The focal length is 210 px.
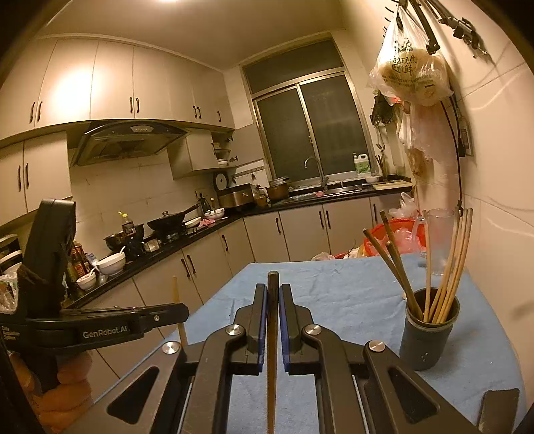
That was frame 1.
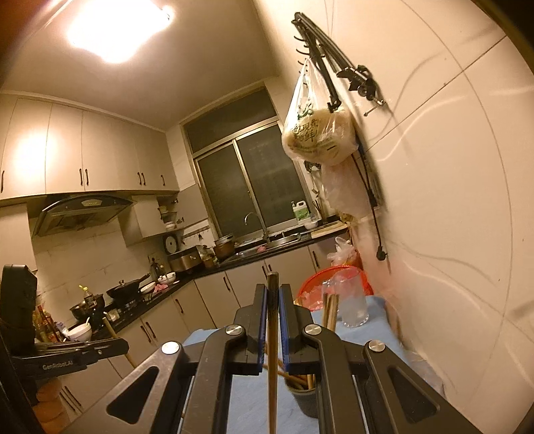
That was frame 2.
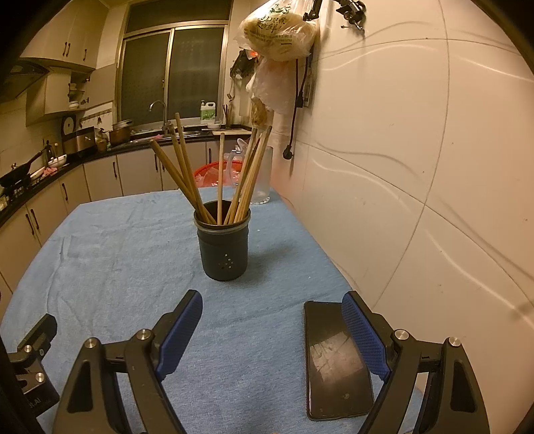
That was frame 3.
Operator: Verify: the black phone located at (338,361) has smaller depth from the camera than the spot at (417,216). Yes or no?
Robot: Yes.
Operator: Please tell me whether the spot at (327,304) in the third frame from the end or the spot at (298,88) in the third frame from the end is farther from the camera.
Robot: The spot at (298,88) in the third frame from the end.
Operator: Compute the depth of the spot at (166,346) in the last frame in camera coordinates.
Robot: Around 59 millimeters.
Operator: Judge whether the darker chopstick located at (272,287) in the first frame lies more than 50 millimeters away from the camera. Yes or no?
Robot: Yes.
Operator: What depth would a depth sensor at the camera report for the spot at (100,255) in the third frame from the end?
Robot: Around 1116 millimeters.
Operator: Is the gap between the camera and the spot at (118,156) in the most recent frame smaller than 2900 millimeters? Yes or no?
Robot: Yes.
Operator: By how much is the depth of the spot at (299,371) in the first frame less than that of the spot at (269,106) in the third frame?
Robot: 639 millimeters.
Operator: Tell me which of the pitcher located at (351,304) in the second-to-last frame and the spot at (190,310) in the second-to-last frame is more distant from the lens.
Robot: The spot at (190,310) in the second-to-last frame.
